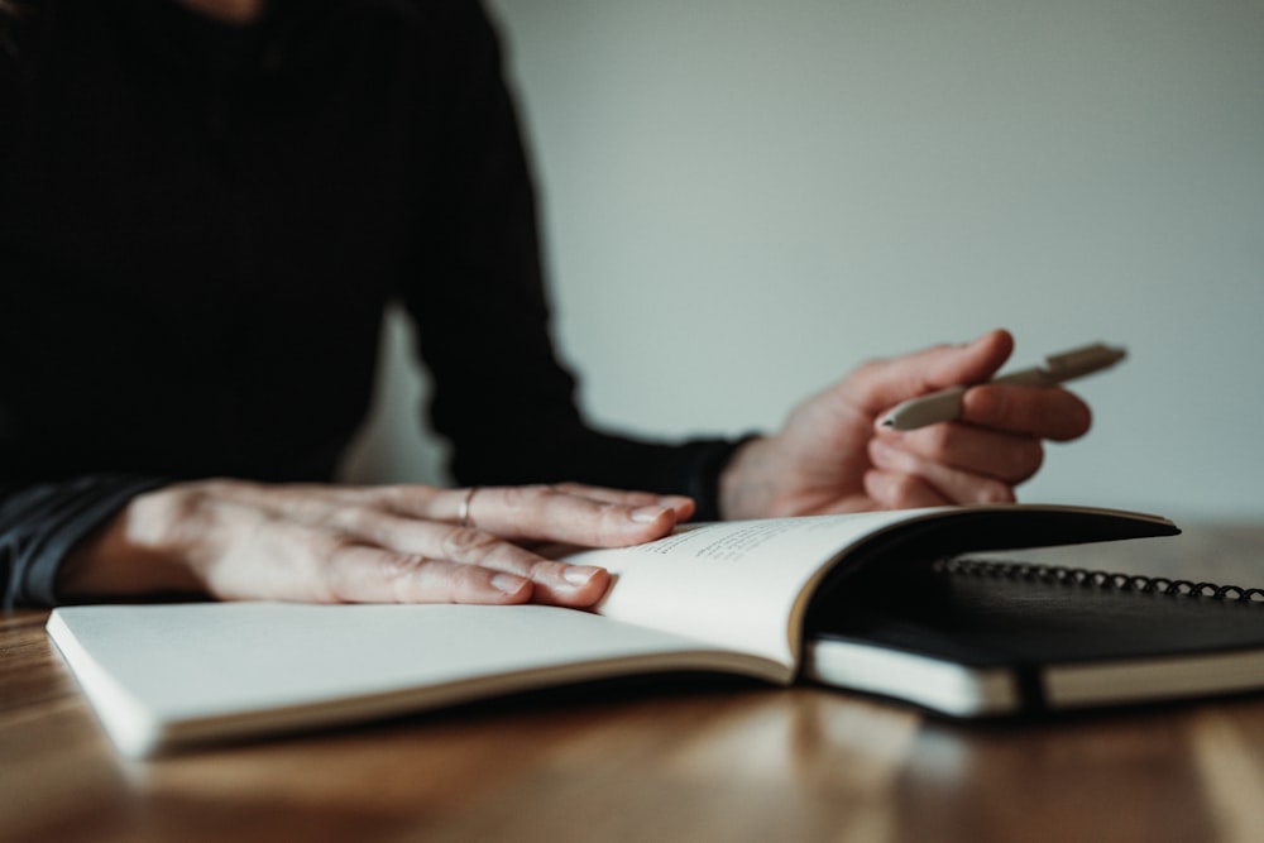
The point at (815, 431) is how far from the camera? About 48.5 centimeters
Checking: how far is the white pen at pixel (1027, 378) from the point at (815, 431)? About 6.5 centimeters
Camera distance of the white pen at pixel (1027, 378)? About 46.5 centimeters
In this photo, does the point at (82, 292) lie less than 32 centimeters from the point the shot was taken from? Write 1 for yes and 0 for no. 0
Compute the depth difference, the point at (263, 242) minus the point at (943, 712). About 30.7 centimeters
Tell me the distance between the point at (943, 712) and the point at (263, 242). About 38.5 centimeters
